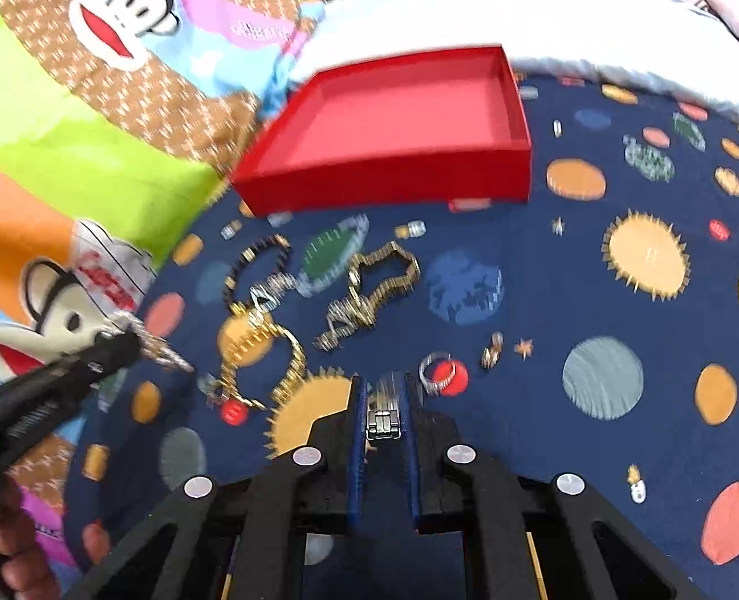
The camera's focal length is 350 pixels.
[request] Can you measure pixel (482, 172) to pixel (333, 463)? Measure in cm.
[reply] 21.3
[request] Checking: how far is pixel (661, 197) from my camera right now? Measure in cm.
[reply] 20.2
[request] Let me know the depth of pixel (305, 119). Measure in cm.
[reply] 38.5
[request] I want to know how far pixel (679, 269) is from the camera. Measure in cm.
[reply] 17.0
